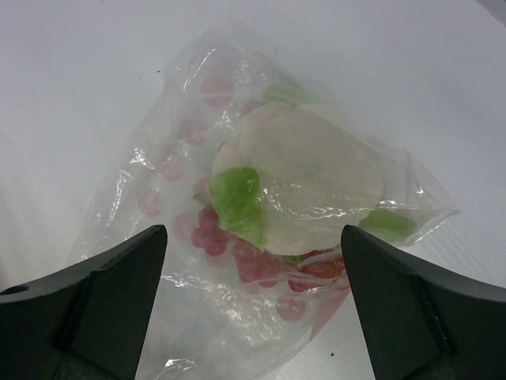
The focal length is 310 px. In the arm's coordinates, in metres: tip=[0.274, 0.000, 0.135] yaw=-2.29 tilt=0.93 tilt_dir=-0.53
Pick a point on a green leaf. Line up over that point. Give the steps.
Green leaf: pixel (234, 189)
Going straight down, the gripper lands at: (267, 228)
Offset right in the picture ≈ -0.019 m
Offset up in the picture ≈ 0.023 m
Picture right, in the arm's axes = (cos(yaw), sin(yaw)) = (cos(-2.29), sin(-2.29)) = (-0.659, -0.752)
Picture up, in the arm's axes = (-sin(yaw), cos(yaw)) = (0.752, -0.659)
Move = offset right × picture right + offset up × picture up = -0.019 × (-0.659, -0.752) + 0.023 × (0.752, -0.659) = (0.030, -0.001) m
New position = tip + move = (0.274, 0.000) + (0.030, -0.001) = (0.304, -0.001) m
Length of the move = √(0.030² + (-0.001)²) = 0.030 m
Already lined up (within 0.02 m)? 0.030 ≥ 0.02, so no
